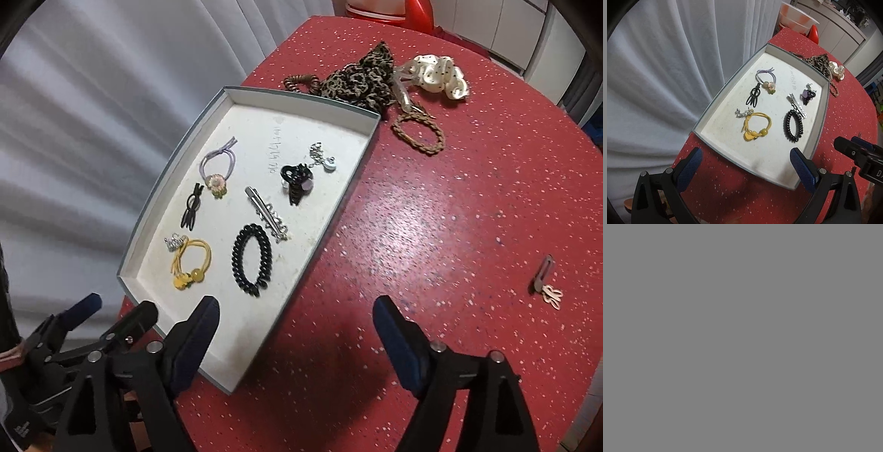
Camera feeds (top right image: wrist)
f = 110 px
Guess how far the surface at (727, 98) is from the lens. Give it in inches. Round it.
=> 9
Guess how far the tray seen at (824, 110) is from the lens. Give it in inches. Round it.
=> 8
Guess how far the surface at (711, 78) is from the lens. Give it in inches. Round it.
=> 20
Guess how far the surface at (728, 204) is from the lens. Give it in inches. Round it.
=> 6
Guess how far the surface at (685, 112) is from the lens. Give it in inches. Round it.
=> 18
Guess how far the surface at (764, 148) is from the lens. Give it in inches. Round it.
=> 8
